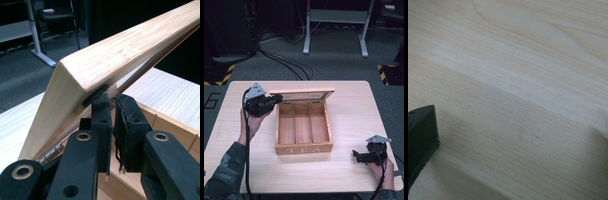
Checking: how far is the spot at pixel (x=134, y=11) from my camera right now?
=> 1129 mm
What is the distance between the spot at pixel (x=134, y=11) and the spot at pixel (x=78, y=29), measured point to point?
=> 1698 mm
Which is further into the scene, the spot at pixel (x=78, y=29) or the spot at pixel (x=1, y=73)?
=> the spot at pixel (x=78, y=29)
How much is the distance from the spot at pixel (x=1, y=73) to the spot at pixel (x=93, y=150)?
=> 1934 mm
What is the depth value of the spot at pixel (x=49, y=77)?
=> 1684 mm
the camera and the spot at pixel (x=93, y=150) less than 30 mm apart? Yes or no?
=> no
